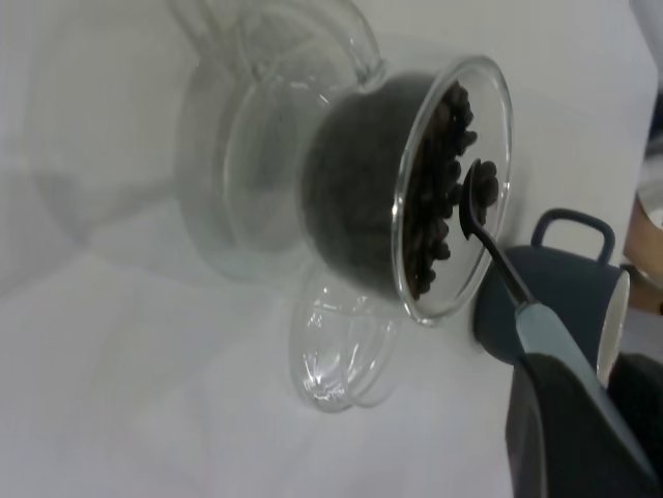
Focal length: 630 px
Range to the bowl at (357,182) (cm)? 19.2 cm
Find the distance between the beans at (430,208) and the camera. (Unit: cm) 21.9 cm
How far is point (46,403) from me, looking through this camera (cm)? 19.2 cm
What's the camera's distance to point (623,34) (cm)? 68.3 cm
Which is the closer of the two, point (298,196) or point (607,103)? Point (298,196)
